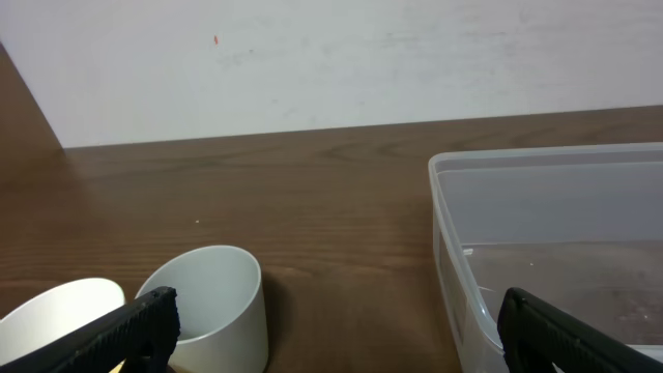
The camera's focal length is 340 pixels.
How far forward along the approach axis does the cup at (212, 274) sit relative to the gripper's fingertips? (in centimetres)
About 12.3 centimetres.
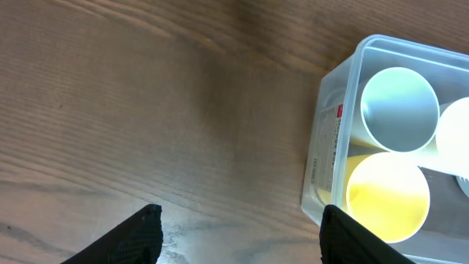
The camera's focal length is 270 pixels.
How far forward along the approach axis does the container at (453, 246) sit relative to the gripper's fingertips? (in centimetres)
About 15.4 centimetres.
